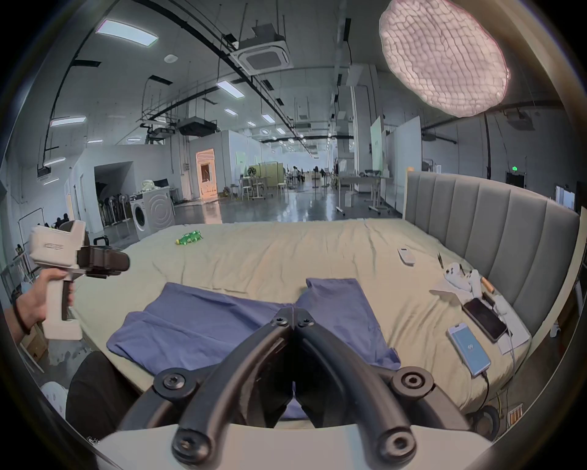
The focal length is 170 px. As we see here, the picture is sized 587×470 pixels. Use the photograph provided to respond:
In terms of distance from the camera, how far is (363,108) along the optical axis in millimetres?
4716

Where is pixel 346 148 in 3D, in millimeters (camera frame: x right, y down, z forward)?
(2297, -3739, 6689)

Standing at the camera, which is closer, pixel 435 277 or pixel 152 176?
pixel 435 277

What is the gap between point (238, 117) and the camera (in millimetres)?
6404

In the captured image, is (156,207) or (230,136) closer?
(156,207)

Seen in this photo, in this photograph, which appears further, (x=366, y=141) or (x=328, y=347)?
(x=366, y=141)

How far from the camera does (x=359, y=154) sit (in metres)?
5.309

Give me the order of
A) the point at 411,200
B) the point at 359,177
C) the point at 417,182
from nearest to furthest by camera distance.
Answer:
the point at 417,182 < the point at 411,200 < the point at 359,177

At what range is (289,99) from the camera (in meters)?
6.519

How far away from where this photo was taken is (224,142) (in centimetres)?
633.5

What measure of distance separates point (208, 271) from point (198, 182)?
7.818 m

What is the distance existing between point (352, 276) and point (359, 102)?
6655 mm

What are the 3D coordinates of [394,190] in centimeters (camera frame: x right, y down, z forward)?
(217.2, -96.6, 324.7)

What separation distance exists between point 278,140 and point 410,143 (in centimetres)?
591.6

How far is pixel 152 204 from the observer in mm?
2132

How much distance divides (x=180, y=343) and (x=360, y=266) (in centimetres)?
59.3

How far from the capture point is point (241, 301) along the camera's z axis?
17.65 inches

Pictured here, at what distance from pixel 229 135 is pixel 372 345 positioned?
7904 millimetres

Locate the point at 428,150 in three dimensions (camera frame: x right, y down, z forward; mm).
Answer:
(6612, -4171, 6147)

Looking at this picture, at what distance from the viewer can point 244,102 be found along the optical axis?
5883 millimetres

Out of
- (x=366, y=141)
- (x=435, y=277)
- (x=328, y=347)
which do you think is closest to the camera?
(x=328, y=347)

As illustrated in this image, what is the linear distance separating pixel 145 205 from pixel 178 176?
218.56 inches

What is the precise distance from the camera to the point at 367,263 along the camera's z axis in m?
0.599
